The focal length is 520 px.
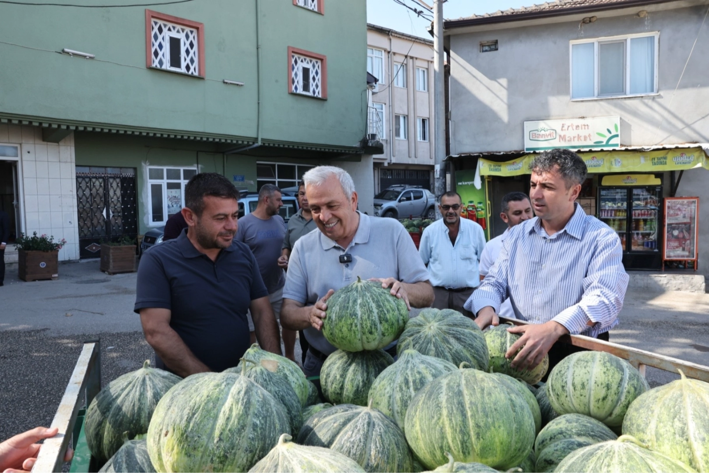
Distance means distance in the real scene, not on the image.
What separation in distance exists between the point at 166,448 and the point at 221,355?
161cm

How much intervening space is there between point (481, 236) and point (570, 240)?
3.31 m

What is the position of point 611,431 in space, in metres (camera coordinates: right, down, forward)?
(0.89, 0.68, 1.79)

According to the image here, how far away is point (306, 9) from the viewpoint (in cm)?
1809

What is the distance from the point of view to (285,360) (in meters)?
2.13

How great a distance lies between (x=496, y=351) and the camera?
247 centimetres

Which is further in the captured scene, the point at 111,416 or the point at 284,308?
the point at 284,308

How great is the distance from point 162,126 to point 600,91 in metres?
12.1

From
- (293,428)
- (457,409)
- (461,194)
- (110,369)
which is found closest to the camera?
(457,409)

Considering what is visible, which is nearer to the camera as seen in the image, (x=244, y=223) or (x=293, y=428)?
(x=293, y=428)

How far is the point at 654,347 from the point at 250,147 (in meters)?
13.5

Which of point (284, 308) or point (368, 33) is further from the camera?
point (368, 33)

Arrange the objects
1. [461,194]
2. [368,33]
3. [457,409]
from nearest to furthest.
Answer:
[457,409] → [461,194] → [368,33]

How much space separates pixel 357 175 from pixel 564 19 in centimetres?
1025

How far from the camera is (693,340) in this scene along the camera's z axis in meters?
7.46

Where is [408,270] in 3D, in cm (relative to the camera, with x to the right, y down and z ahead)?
(32, 20, 301)

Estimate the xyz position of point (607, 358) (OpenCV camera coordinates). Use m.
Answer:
(0.99, 0.48, 2.02)

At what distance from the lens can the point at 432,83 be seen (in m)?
34.6

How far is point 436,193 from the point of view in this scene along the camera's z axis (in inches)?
534

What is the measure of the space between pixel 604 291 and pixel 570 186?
0.63m

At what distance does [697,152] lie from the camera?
11766 mm

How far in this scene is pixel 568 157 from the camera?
2936 mm

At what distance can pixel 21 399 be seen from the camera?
5258mm
